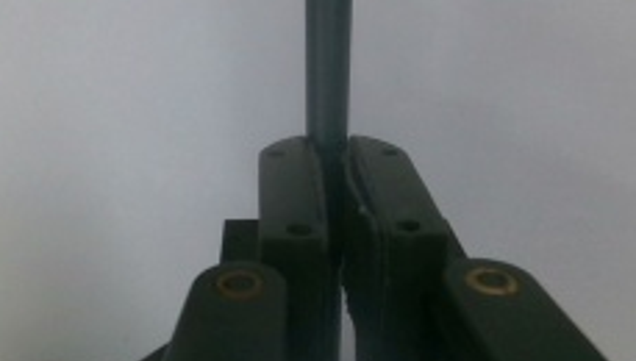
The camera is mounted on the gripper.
Determine whether the point at x=223, y=326 or the point at x=145, y=129 is closer to the camera.
Answer:
Going with the point at x=223, y=326.
Is the point at x=65, y=223 in excess of 7 centimetres from the lens? True or false?
Answer:
True
So how far away from us is the point at x=601, y=342 in this picture? (in cm)
Answer:
I'd say 14.1 centimetres.
At what distance from the camera does the point at x=390, y=123 appear? (in cm)
Answer:
15.4 centimetres.
quick check: the point at x=229, y=334 or the point at x=570, y=198 closer to cam?
Answer:
Pretty sure it's the point at x=229, y=334.
Could you work out the distance between the point at x=229, y=334 and the point at x=601, y=342? (in cm)
Answer:
I'd say 11.0 centimetres.
